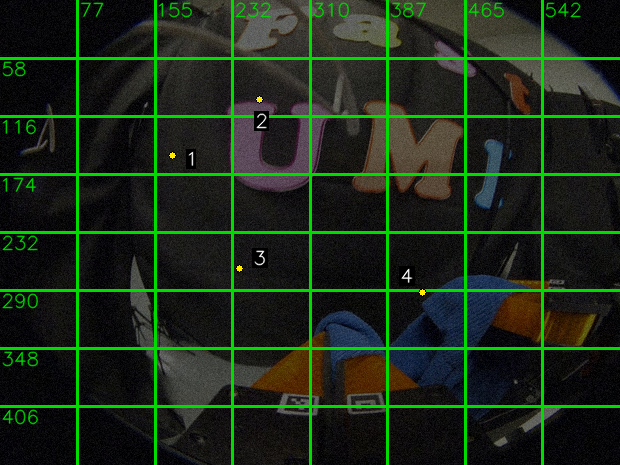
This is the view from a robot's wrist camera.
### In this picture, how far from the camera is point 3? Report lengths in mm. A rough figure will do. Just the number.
655

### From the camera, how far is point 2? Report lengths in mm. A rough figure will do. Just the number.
496

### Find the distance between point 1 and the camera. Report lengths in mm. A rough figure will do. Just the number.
560

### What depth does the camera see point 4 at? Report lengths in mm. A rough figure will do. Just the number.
751

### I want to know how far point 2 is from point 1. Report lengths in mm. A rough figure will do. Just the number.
326

